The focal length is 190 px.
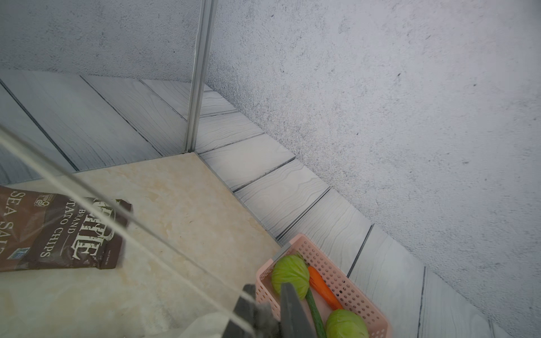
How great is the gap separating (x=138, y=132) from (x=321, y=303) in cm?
73.3

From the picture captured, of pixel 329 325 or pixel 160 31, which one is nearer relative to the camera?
pixel 329 325

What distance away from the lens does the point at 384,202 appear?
2.210ft

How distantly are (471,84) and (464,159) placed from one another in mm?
172

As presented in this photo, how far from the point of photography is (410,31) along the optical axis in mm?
502

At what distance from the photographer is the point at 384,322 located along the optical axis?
1.378 feet

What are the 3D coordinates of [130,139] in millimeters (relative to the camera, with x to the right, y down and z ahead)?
(-436, -119, 599)

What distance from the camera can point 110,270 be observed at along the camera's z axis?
14.80 inches

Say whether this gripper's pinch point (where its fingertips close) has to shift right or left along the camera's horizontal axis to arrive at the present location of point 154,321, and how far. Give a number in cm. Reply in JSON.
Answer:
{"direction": "left", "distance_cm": 21.1}

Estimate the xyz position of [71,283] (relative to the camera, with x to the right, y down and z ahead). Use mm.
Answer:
(-355, 174, 341)

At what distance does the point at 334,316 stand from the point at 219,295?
0.266m

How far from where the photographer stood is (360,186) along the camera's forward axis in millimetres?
712

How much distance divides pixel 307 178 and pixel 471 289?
60.3 cm

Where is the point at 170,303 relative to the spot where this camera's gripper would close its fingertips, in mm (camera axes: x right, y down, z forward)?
(-195, 178, 282)

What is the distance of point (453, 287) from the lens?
2.034 ft

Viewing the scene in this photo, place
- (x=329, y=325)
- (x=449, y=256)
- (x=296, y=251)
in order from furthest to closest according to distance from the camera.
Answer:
1. (x=449, y=256)
2. (x=296, y=251)
3. (x=329, y=325)

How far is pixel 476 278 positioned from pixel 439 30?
0.669 meters

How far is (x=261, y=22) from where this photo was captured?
0.781 metres

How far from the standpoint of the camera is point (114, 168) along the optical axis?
54.3 centimetres

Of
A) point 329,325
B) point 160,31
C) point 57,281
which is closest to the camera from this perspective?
point 57,281

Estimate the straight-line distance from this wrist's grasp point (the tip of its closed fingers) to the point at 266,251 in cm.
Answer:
46.6

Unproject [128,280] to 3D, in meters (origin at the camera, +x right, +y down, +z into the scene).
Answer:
(-0.278, 0.186, 0.376)

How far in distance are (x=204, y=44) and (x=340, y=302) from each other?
0.771m

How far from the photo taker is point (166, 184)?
57.3cm

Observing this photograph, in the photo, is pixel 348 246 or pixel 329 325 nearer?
pixel 329 325

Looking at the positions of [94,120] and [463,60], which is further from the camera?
[94,120]

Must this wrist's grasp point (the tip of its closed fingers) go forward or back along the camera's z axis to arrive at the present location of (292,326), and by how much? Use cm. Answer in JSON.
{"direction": "back", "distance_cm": 2.9}
